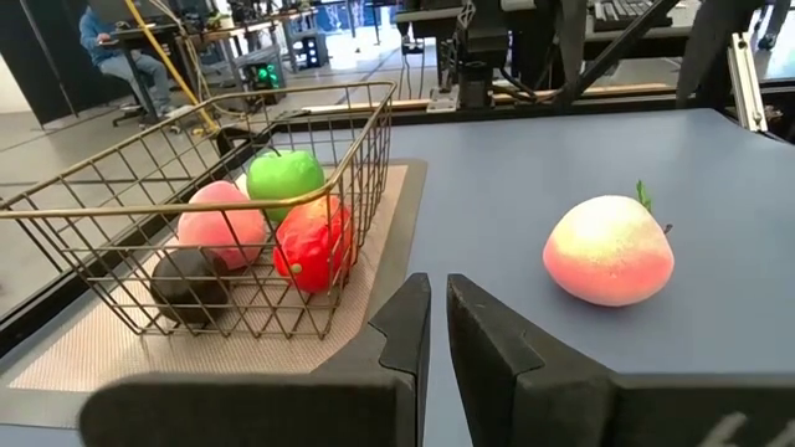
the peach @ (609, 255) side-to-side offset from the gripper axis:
0.126 m to the right
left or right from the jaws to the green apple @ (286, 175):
Left
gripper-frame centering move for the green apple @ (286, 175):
0.128 m to the left / 0.034 m down
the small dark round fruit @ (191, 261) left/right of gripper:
Left
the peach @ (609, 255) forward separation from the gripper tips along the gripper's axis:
0.144 m
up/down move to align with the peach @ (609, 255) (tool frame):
0.050 m down
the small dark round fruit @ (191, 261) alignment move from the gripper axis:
0.174 m to the left / 0.075 m down
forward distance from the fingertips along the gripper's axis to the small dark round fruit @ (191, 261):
0.187 m
